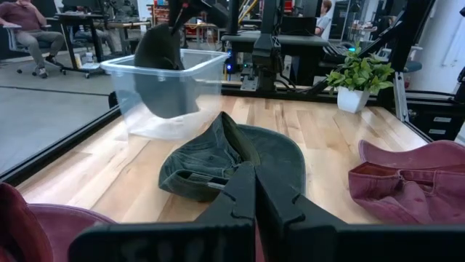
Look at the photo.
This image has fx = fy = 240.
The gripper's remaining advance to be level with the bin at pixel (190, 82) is 339 millimeters.
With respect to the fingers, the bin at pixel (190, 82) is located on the left.
